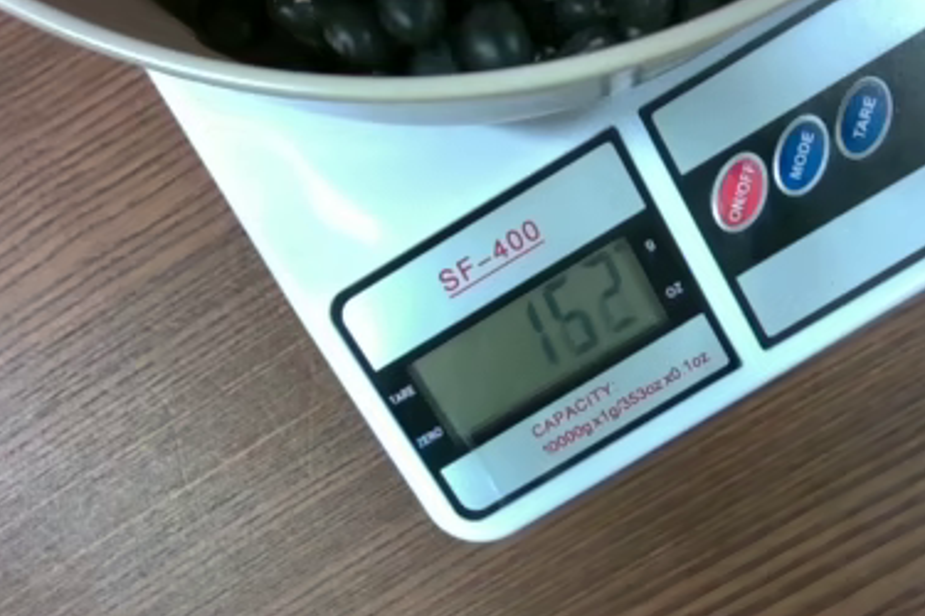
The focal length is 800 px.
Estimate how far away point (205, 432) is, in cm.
18.6
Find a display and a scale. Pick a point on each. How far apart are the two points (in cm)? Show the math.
Display: at (521, 356), depth ≈ 16.5 cm
Scale: at (566, 274), depth ≈ 16.2 cm
Gap across the image ≈ 1.9 cm
Depth gap = 16.5 - 16.2 = 0.3 cm
Straight-line distance = sqrt(gap across the image^2 + depth gap^2) = sqrt(1.9^2 + 0.3^2) = 1.9 cm
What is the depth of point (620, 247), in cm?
16.2
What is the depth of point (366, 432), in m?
0.186
